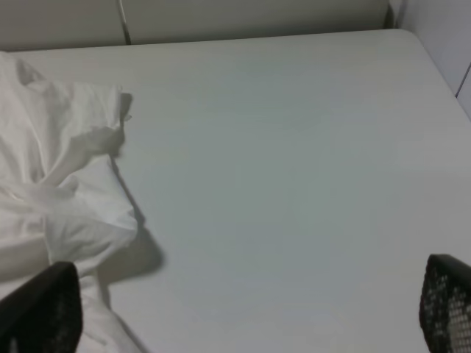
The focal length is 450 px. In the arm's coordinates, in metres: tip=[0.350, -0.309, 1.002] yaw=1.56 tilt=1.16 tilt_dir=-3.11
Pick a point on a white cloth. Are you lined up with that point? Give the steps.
White cloth: at (62, 218)
Spot straight below the gripper: below the image
Gap right in the image ≈ -0.163 m
Gap up in the image ≈ 0.189 m
Image right, in the arm's axes = (cos(yaw), sin(yaw)) = (cos(1.56), sin(1.56)) = (0.011, 1.000)
Image up, in the arm's axes = (-sin(yaw), cos(yaw)) = (-1.000, 0.011)
Move = gap right * image right + gap up * image up = -0.163 * (0.011, 1.000) + 0.189 * (-1.000, 0.011) = (-0.191, -0.161) m
New position = tip + move = (0.350, -0.309) + (-0.191, -0.161) = (0.159, -0.470) m
Length of the move = sqrt((-0.191)^2 + (-0.161)^2) = 0.250 m
Lined up (within 0.02 m)? 0.250 >= 0.02, so no
